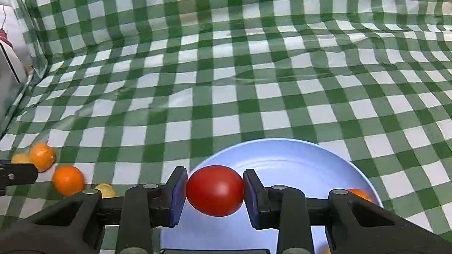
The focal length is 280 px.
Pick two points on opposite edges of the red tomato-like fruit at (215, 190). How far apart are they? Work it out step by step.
Real size ≈ 2.6 cm
Endpoints: (215, 165), (215, 216)
Apparent size = 216 - 165 = 51 px
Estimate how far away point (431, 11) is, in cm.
46.7
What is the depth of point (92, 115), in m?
0.39
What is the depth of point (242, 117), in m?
0.35
